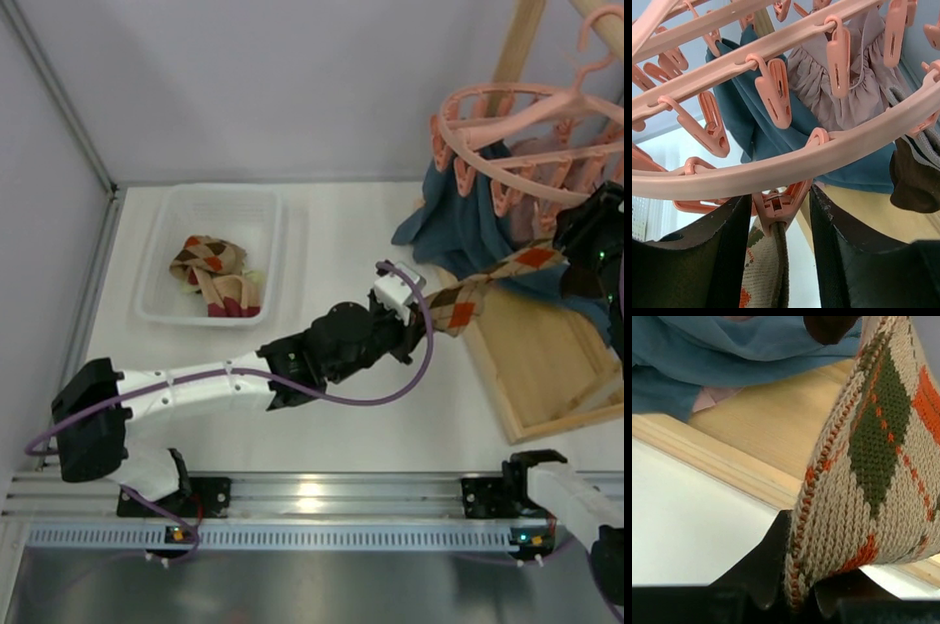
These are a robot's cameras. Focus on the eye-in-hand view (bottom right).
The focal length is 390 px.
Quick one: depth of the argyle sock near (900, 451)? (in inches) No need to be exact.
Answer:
The argyle sock near (900, 451) sits about 4 inches away.
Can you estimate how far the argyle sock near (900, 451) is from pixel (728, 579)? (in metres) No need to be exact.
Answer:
Close to 0.05 metres.
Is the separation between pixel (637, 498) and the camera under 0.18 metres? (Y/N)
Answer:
N
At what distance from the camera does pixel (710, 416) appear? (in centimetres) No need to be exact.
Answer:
I'd estimate 48 centimetres.
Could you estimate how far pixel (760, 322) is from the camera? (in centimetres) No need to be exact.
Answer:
That's 48 centimetres.
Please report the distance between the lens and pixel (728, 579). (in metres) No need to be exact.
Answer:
I'd say 0.08 metres.
